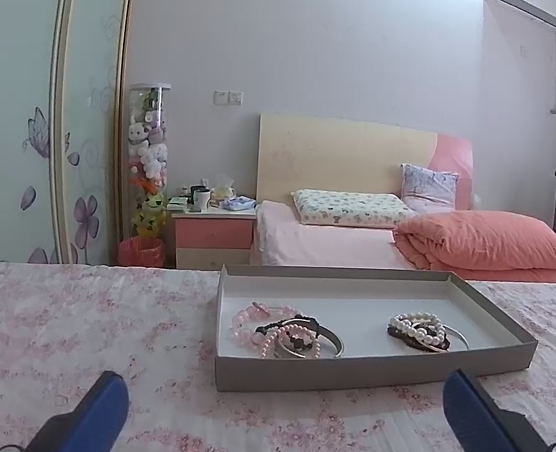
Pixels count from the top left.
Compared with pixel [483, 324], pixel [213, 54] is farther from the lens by 1.78 m.
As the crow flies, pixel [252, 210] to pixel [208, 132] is 0.59 m.
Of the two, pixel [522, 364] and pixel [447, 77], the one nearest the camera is pixel [522, 364].
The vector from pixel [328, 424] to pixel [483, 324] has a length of 0.27 m.
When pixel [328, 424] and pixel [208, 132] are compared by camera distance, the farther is pixel [208, 132].
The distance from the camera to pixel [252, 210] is 2.15 m.
